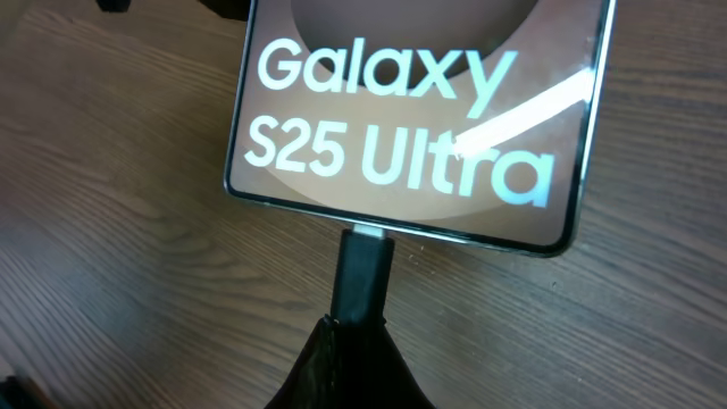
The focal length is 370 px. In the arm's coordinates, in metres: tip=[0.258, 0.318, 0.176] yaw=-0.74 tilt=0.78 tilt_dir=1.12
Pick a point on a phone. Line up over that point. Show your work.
Phone: at (417, 102)
Spot straight below the gripper: (430, 328)
Gap right in the image ≈ 0.021 m, after correcting for the viewing angle (in raw pixels, the point is left of the landing spot)
Gap up in the image ≈ 0.047 m
Image right, in the arm's axes = (cos(yaw), sin(yaw)) = (cos(-0.74), sin(-0.74)) = (0.738, -0.674)
Image up, in the arm's axes = (-sin(yaw), cos(yaw)) = (0.674, 0.738)
Move = gap right · image right + gap up · image up = 0.021 · (0.738, -0.674) + 0.047 · (0.674, 0.738) = (0.047, 0.021) m
Goal = tip + move = (0.258, 0.318) + (0.047, 0.021) = (0.305, 0.339) m
Distance to move = √(0.047² + 0.021²) = 0.051 m
Lined up to begin with (within 0.02 m)? 0.051 ≥ 0.02, so no
